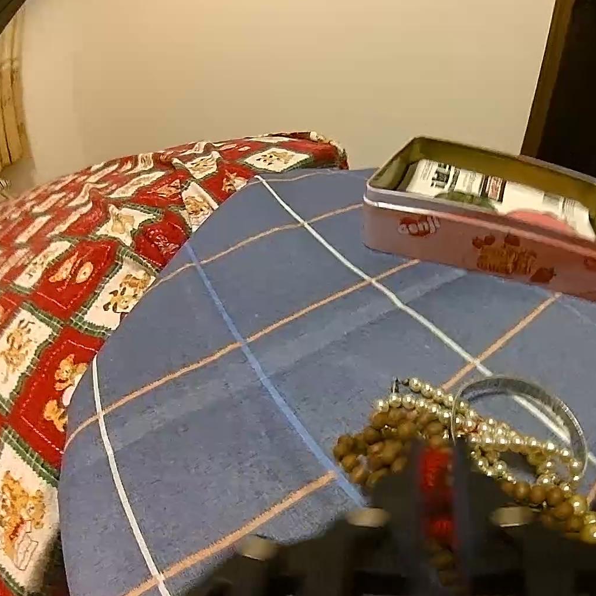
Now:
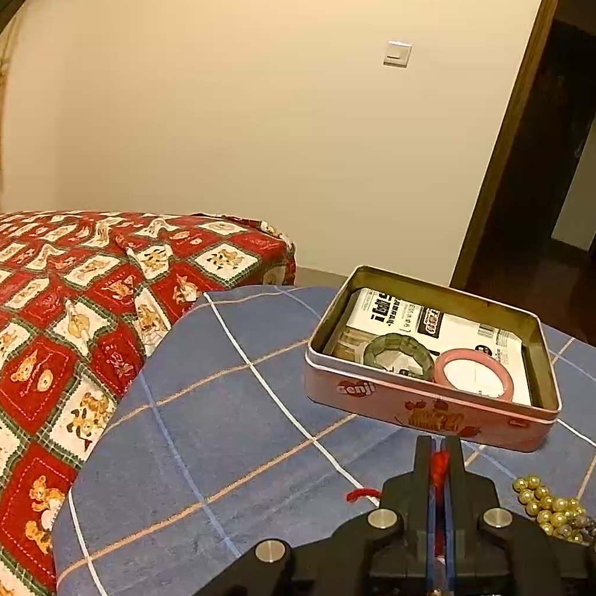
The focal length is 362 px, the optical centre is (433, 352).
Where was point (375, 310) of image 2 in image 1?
[435, 178]
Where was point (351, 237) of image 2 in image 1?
hidden
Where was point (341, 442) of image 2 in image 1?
[402, 282]
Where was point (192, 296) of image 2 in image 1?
[242, 185]
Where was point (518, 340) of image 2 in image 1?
[585, 210]
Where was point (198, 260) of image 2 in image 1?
[247, 160]
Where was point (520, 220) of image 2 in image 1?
[574, 147]
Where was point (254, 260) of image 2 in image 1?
[305, 156]
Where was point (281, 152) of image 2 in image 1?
[323, 84]
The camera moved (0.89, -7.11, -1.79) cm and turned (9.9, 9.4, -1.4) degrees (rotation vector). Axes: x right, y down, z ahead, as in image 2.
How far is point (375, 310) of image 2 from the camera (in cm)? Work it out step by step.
Same point in image 1: (435, 178)
Lens distortion: too large to triangulate
Depth by eye ~ 37.6 cm
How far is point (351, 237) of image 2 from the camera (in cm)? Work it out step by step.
Same point in image 1: hidden, so can't triangulate
Depth by eye ~ 140.1 cm
